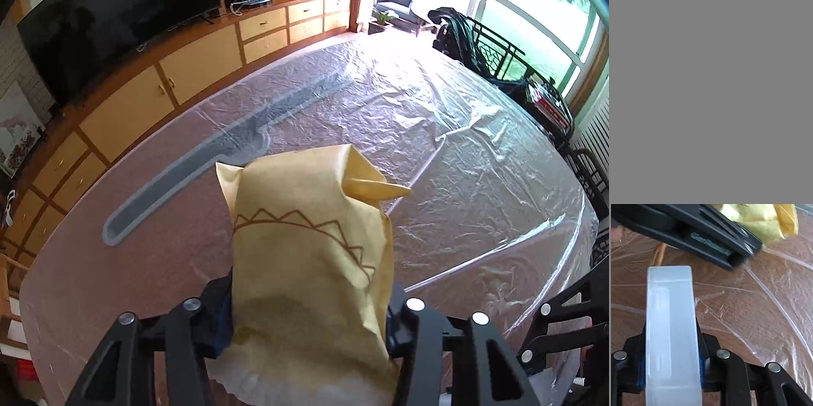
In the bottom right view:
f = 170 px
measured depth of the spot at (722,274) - 6.3 inches
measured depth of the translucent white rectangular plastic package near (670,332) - 3.3 inches
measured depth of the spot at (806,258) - 6.6 inches
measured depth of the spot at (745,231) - 4.9 inches
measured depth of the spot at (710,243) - 3.6 inches
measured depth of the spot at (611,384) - 2.1 inches
